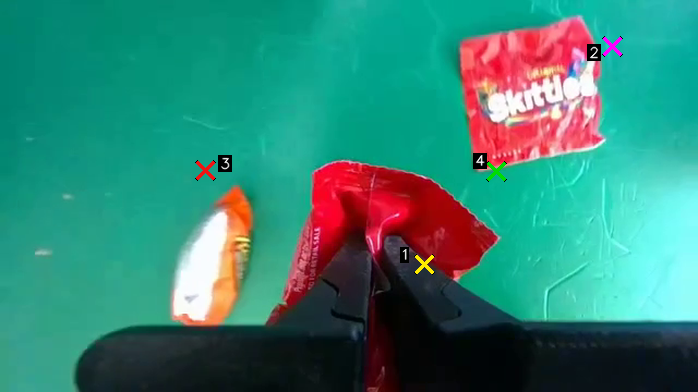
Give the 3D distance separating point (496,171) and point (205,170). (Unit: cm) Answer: 17.0 cm.
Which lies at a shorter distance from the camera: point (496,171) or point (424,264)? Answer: Point (424,264).
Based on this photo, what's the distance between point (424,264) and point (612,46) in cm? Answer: 21.8 cm.
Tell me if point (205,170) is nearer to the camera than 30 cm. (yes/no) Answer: Yes.
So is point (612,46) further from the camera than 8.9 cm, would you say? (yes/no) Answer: Yes.
